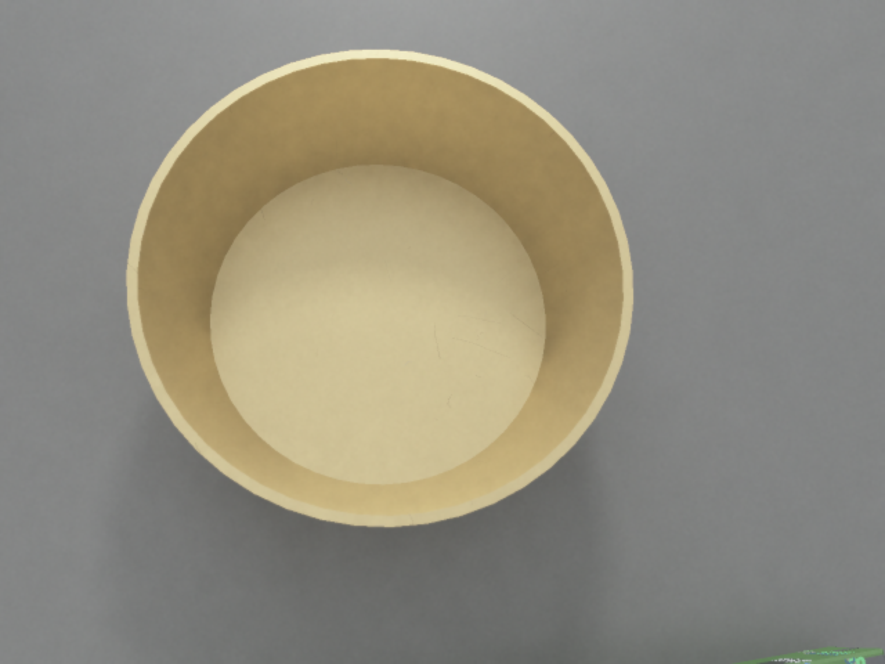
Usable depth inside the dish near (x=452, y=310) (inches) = 1.4 inches
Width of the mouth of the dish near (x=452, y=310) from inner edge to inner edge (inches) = 4.5 inches
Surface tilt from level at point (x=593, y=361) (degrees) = 73 deg
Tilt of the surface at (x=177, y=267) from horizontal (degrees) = 71 deg
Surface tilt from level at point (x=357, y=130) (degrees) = 70 deg
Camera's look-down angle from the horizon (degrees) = 72 deg
